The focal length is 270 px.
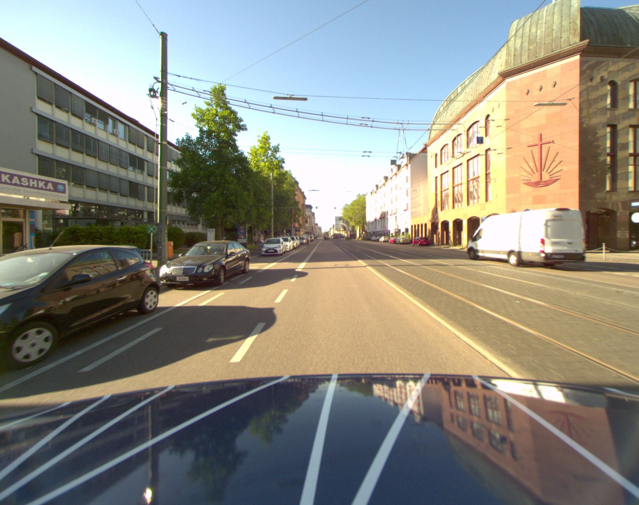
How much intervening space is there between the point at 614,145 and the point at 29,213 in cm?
3881

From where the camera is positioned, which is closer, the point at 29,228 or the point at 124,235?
the point at 29,228

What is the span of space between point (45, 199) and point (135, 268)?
1147 cm

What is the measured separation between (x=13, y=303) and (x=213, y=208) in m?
19.5

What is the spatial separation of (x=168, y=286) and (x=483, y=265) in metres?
13.9

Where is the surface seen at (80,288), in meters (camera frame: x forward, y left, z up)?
(4.33, 3.53, -0.51)

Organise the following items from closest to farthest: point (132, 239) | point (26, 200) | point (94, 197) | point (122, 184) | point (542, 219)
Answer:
point (542, 219) < point (26, 200) < point (132, 239) < point (94, 197) < point (122, 184)

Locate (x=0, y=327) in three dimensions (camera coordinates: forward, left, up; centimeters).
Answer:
(352, 374, -87)

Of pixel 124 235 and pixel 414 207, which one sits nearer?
pixel 124 235

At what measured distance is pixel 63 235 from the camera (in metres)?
18.2

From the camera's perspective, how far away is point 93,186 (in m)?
28.4

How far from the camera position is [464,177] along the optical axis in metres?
31.1

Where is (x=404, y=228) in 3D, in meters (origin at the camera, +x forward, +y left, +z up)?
(57.20, -18.49, 5.28)

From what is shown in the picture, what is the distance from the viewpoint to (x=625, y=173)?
20050 millimetres

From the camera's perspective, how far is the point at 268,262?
59.6 feet

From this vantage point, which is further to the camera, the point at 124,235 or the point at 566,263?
the point at 124,235

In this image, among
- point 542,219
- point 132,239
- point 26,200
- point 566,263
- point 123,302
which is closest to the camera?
point 123,302

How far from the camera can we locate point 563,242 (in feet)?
33.2

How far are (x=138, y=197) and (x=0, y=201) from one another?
86.8 feet

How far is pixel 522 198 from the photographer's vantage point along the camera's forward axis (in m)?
22.5

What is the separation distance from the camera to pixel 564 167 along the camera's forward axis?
20359mm

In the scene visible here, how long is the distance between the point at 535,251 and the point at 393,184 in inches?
2239

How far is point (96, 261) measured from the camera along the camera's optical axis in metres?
4.97
